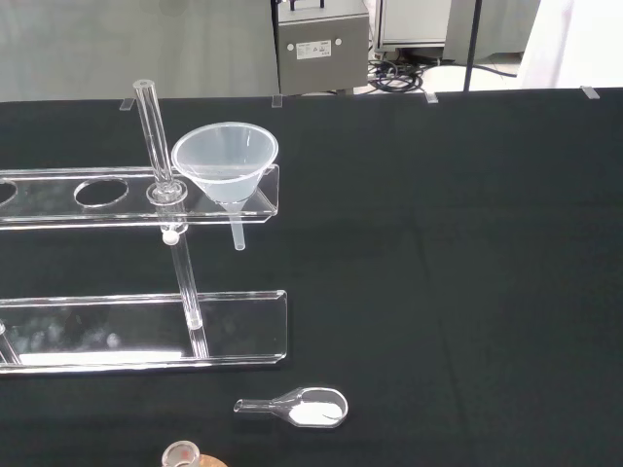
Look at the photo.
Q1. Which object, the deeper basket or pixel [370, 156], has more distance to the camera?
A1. Can't see any deeper basket

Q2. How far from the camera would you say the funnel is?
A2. 0.528 m

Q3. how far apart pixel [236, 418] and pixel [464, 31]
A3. 2.087 m

